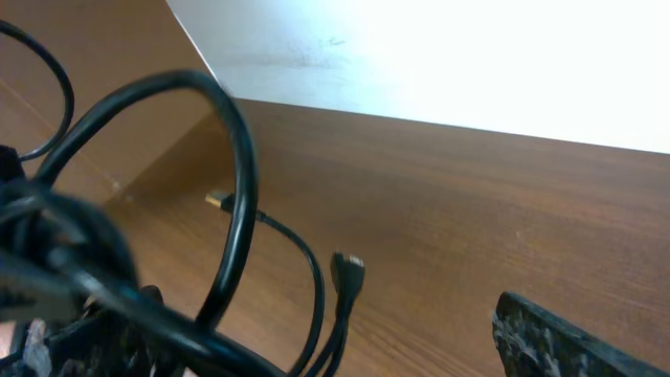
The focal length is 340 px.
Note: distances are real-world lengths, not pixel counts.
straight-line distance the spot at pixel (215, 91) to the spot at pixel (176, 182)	83.0 centimeters
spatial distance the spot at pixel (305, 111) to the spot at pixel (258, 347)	57.3 centimeters
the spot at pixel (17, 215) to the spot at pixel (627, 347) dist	48.7 centimeters
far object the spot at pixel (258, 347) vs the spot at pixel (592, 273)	The spot at pixel (258, 347)
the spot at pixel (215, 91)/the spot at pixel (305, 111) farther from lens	The spot at pixel (305, 111)
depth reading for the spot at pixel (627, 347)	34.0 centimeters
